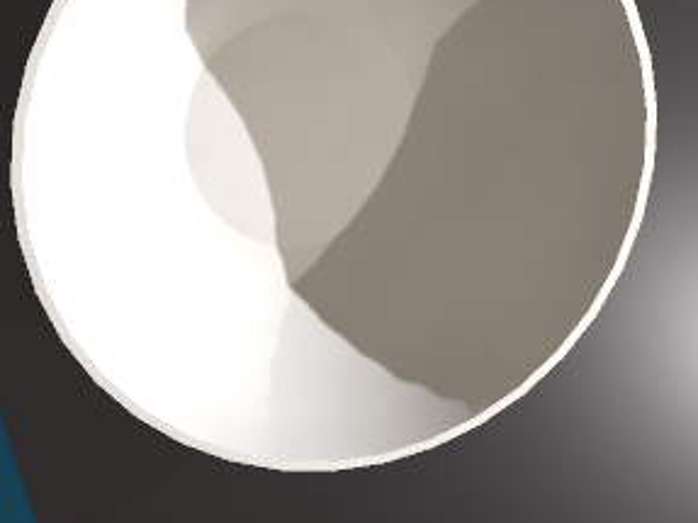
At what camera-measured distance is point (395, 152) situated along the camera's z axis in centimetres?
41.5

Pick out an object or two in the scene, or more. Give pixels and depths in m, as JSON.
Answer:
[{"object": "bowl", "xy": [334, 144], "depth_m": 0.409}]

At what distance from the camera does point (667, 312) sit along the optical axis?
464 millimetres

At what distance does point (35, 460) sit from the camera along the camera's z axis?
41.9cm

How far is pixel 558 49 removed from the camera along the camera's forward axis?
39.1cm

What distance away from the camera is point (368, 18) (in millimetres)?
400

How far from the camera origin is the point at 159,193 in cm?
39.7
